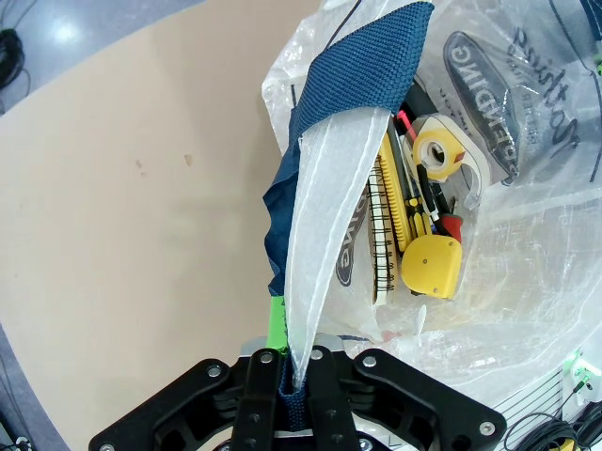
ok so the surface at 198,257 and the surface at 435,392, which one is further away from the camera in this shot
Return JSON.
Answer: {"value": "surface at 198,257"}
Let me know the depth of the surface at 177,254. In centimeters, please. Return JSON.
Answer: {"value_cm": 35.7}
Can you estimate how far the surface at 373,84 is from the surface at 435,392, in centimeters? Return JSON.
Answer: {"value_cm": 9.6}
Between the surface at 373,84 and the surface at 94,240, what's closest to the camera? Return JSON.
Answer: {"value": "surface at 373,84"}
